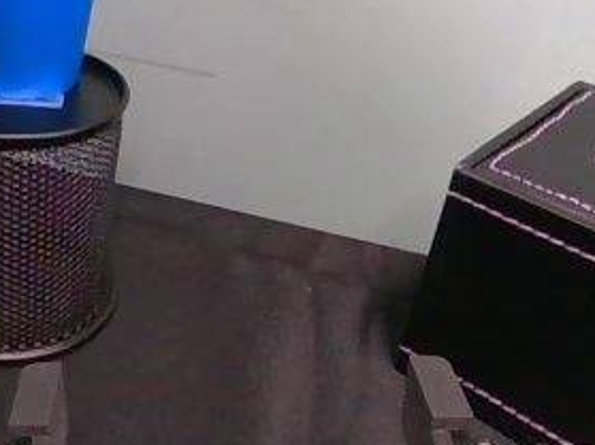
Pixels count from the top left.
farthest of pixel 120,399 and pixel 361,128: pixel 361,128
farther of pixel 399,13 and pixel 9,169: pixel 399,13
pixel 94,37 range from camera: 67.5 cm
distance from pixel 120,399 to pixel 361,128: 41.4 cm
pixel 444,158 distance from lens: 68.4 cm
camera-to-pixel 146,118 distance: 70.9 cm
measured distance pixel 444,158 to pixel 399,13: 12.5 cm
